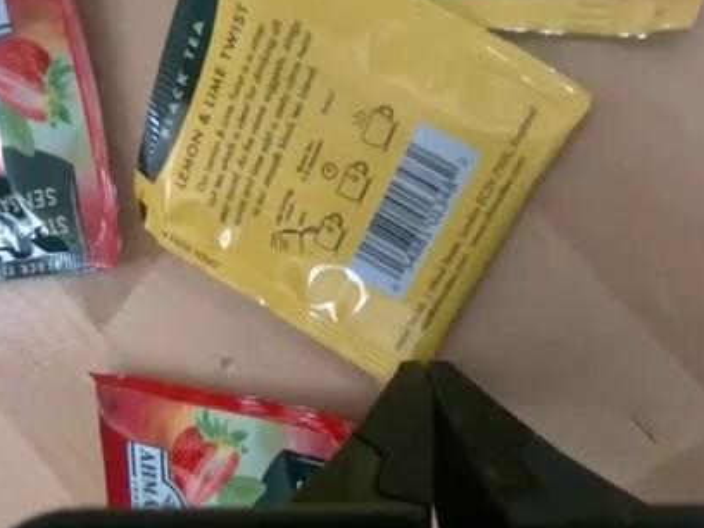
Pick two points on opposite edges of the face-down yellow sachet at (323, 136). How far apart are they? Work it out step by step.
Real size ≈ 7.7 cm
Edges: (166, 39), (499, 245)
Size in the image = sqrt((499 - 166)^2 + (245 - 39)^2) = 392 px
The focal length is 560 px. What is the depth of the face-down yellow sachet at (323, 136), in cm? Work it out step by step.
Distance = focal length * real size / size in the image = 560 * 7.7 / 392 = 11.0 cm
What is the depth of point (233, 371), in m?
0.128
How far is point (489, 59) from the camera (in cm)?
9.4
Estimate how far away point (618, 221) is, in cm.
9.5
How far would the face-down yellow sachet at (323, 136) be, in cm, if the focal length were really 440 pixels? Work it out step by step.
Distance = focal length * real size / size in the image = 440 * 7.7 / 392 = 8.6 cm
